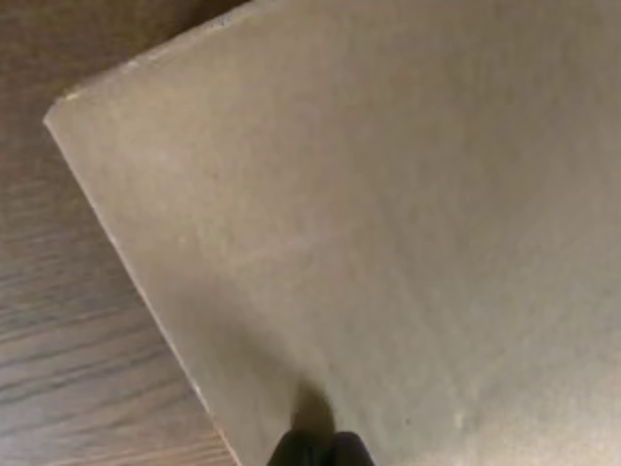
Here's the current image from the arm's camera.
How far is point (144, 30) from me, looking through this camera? around 17.6 centimetres
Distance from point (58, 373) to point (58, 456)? around 2.6 centimetres
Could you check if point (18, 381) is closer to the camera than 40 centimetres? yes
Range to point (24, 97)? around 17.7 centimetres
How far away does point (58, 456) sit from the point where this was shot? around 20.3 centimetres
